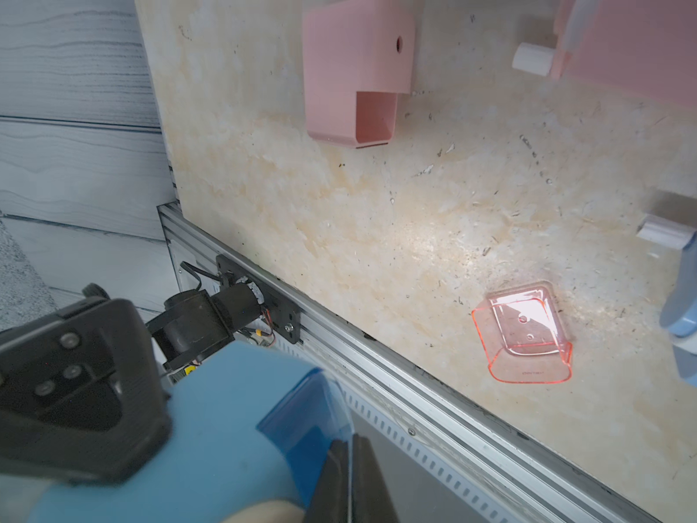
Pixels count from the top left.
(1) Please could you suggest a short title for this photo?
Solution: Pastel plastic parts on a workbench
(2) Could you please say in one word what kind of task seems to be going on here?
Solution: Assembly
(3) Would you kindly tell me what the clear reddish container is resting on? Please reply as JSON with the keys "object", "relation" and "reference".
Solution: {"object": "clear reddish container", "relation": "on", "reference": "beige tabletop"}
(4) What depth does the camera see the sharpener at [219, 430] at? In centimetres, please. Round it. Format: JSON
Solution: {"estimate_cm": 8}
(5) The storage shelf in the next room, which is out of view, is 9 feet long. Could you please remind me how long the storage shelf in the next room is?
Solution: 9 feet
